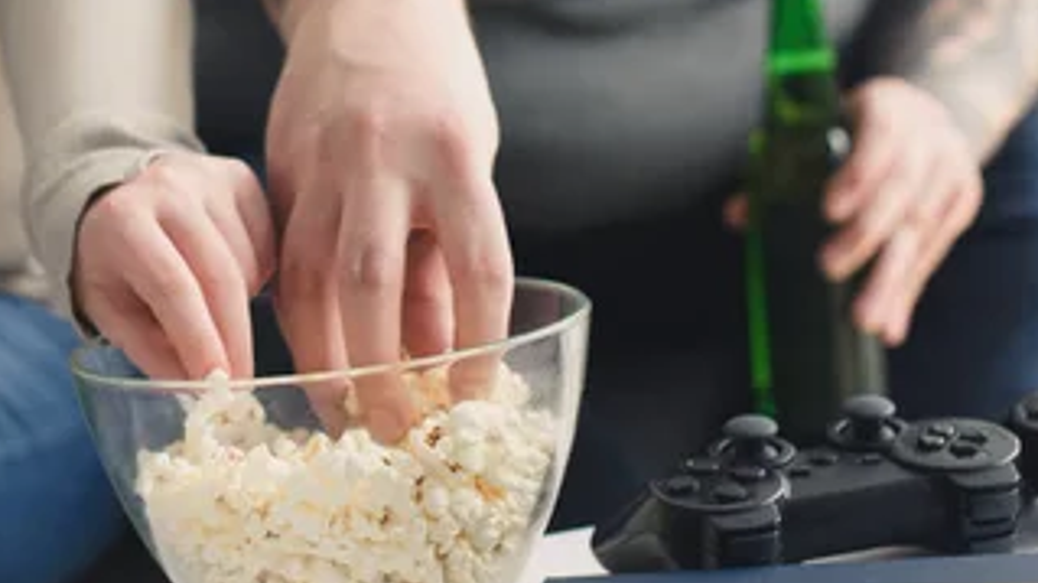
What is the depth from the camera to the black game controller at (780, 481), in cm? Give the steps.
Edge pixels: (597, 532), (1021, 505)
Physical size parallel to the image plane ≈ 13.6 cm
Apparent size = sqrt((1021 - 597)^2 + (532 - 505)^2) = 425 px
Focal length ≈ 2220 px
Depth = focal length * physical size / apparent size = 2220 * 13.6 / 425 = 71.0 cm
